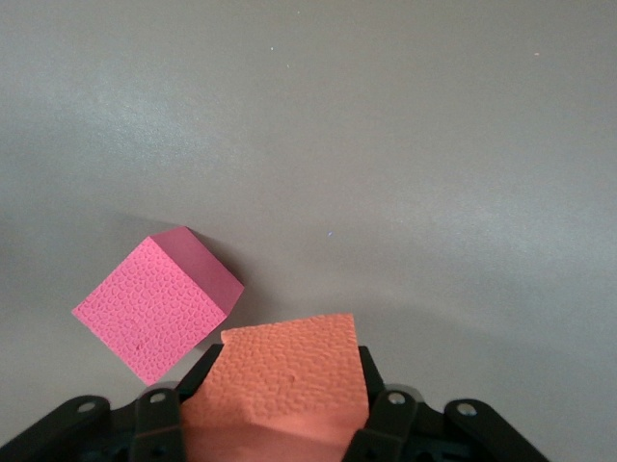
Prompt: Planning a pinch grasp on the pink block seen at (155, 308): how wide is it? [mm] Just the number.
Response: 80

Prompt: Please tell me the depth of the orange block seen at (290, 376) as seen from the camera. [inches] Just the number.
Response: 4.6

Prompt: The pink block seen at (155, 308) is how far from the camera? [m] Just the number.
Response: 0.198

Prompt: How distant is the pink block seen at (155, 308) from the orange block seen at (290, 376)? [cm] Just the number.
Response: 11.2

